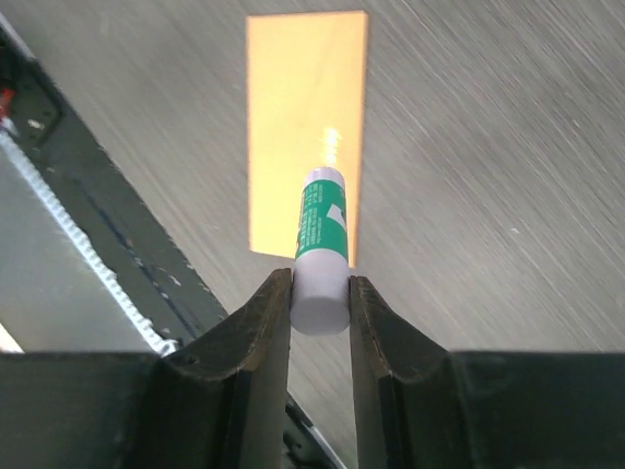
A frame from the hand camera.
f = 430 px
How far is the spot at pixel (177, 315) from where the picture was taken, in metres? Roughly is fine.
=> 0.50m
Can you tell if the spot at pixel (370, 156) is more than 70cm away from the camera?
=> no
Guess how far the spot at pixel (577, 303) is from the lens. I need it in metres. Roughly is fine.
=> 0.33m
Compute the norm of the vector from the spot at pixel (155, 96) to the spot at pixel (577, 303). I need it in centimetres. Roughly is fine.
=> 44cm
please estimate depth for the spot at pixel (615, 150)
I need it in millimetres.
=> 300mm
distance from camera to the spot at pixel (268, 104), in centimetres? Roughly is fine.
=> 39cm
